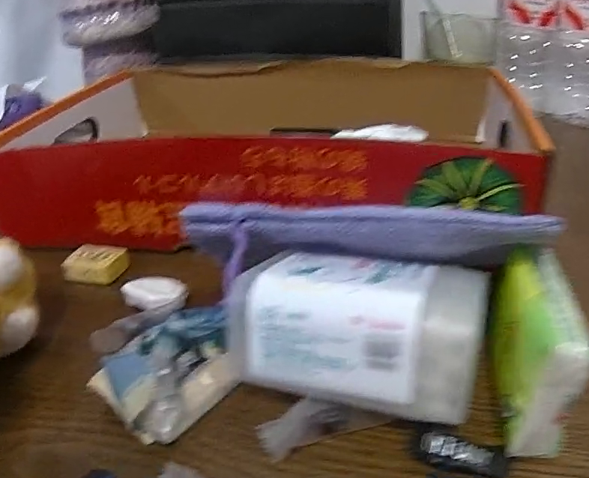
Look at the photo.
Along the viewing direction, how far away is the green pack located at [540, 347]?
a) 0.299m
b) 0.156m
b)

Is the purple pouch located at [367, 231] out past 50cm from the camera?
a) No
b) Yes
a)

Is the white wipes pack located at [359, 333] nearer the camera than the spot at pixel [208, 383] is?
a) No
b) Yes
b)

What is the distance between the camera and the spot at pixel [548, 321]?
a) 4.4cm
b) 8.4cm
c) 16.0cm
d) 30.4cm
c)

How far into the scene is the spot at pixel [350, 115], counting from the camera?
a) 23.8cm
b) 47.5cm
b)

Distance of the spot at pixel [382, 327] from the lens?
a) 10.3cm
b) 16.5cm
b)

